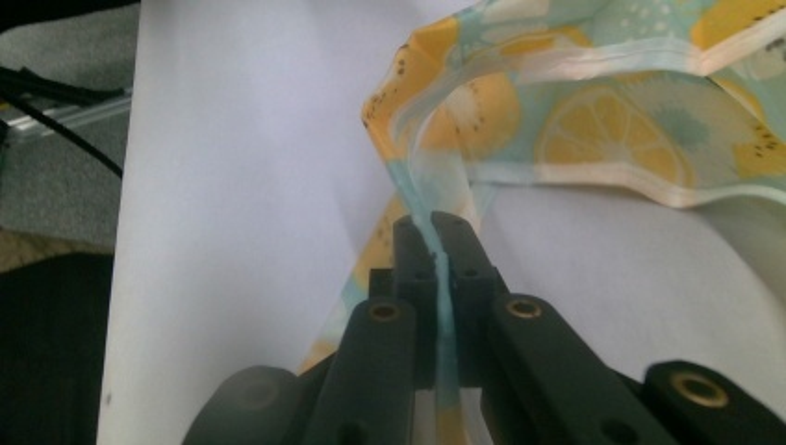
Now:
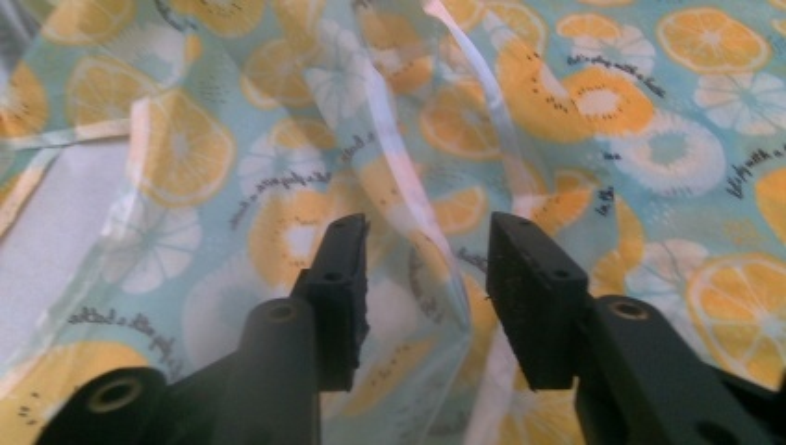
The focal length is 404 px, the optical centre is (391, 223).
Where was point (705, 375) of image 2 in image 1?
on the gripper
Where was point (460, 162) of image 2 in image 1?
out of view
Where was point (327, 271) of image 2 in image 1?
on the gripper
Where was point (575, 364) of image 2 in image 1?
on the gripper
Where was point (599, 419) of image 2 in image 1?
on the gripper
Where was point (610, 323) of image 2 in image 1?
on the gripper
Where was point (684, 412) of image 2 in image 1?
on the gripper
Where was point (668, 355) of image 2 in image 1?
on the gripper
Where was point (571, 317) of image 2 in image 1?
on the gripper
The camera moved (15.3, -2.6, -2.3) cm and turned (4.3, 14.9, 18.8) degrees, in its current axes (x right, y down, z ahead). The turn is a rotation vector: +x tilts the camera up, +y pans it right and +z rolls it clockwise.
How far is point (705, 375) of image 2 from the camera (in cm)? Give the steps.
Same point in image 1: it moves with the camera, so can't triangulate
Depth by eye ≈ 5.4 cm
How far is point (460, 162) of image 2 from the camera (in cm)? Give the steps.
Same point in image 1: out of view, so can't triangulate
Depth by eye ≈ 16.5 cm
